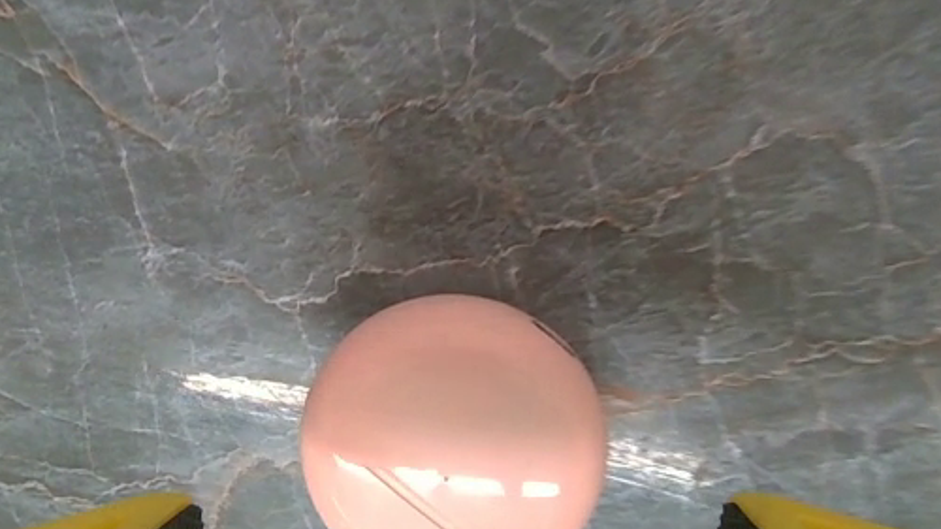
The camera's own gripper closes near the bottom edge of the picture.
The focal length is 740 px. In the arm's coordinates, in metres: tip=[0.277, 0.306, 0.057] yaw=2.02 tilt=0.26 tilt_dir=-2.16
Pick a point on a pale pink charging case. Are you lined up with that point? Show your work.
Pale pink charging case: at (454, 430)
Where the gripper would land: (471, 468)
Error right in the picture ≈ -0.003 m
Error up in the picture ≈ 0.006 m
Picture right, in the arm's axes = (cos(yaw), sin(yaw)) = (cos(2.02), sin(2.02)) = (-0.434, 0.901)
Picture up, in the arm's axes = (-sin(yaw), cos(yaw)) = (-0.901, -0.434)
Move = error right × picture right + error up × picture up = -0.003 × (-0.434, 0.901) + 0.006 × (-0.901, -0.434) = (-0.004, -0.005) m
New position = tip + move = (0.277, 0.306) + (-0.004, -0.005) = (0.273, 0.301) m
Distance to move = √((-0.004)² + (-0.005)²) = 0.006 m
Lined up (within 0.02 m)? 0.006 < 0.02, so yes
